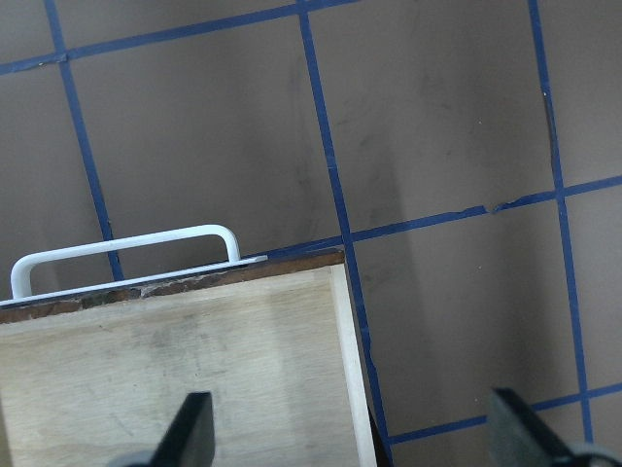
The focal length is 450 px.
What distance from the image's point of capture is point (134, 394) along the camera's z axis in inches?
14.53

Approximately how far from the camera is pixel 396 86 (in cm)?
46.9

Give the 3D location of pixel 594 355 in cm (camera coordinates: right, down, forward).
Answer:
(32.3, 14.5, 52.0)

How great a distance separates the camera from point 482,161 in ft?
1.59

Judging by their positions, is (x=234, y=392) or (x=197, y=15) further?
(x=197, y=15)

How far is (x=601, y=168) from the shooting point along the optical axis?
494 millimetres

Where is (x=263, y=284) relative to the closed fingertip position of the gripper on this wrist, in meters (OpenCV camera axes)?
(-0.049, -0.021, 0.166)

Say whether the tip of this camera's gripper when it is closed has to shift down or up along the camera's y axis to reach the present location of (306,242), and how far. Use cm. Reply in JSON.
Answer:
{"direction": "up", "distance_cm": 4.7}

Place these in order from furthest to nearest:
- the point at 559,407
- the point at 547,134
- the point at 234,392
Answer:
the point at 559,407 > the point at 547,134 > the point at 234,392

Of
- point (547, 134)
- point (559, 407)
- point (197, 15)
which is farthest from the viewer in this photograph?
point (559, 407)

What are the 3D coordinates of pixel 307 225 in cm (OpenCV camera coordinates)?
(-1.0, -0.6, 48.1)

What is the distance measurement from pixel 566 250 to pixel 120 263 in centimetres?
48.8

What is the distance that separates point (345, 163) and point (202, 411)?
371mm

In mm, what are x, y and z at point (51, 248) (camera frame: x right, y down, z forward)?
(-277, 19, 467)

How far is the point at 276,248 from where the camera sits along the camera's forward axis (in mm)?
482

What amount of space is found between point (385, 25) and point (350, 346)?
326 mm

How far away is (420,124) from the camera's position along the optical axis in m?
0.47

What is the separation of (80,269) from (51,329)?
11.7cm

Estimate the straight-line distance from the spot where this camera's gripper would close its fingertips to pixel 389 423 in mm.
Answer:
396

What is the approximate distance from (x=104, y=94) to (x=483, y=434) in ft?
1.83

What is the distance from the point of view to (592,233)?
0.50 meters

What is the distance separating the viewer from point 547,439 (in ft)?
0.37

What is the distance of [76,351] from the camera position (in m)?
0.37

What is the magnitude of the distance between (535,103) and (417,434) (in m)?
0.39

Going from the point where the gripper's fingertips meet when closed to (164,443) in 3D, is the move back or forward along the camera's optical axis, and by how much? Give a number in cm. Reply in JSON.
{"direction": "back", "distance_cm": 4.7}

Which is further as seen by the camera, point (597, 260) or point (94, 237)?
point (597, 260)
